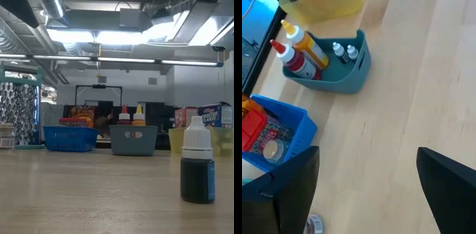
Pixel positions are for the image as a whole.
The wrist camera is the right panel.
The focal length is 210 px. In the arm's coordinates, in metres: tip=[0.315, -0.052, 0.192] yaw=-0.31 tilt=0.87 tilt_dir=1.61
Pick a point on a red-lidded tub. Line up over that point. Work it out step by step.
Red-lidded tub: pixel (250, 130)
Going straight down, the gripper lands at: (414, 194)
Error right in the picture ≈ -0.231 m
Error up in the picture ≈ 0.100 m
Picture right, in the arm's axes = (cos(yaw), sin(yaw)) = (cos(-0.31), sin(-0.31)) = (0.952, -0.305)
Picture up, in the arm's axes = (-sin(yaw), cos(yaw)) = (0.305, 0.952)
Move = error right × picture right + error up × picture up = -0.231 × (0.952, -0.305) + 0.100 × (0.305, 0.952) = (-0.189, 0.166) m
Goal = tip + move = (0.315, -0.052) + (-0.189, 0.166) = (0.126, 0.114) m
Length of the move = √((-0.189)² + 0.166²) = 0.252 m
Lined up before moving (within 0.02 m)? 0.252 ≥ 0.02, so no
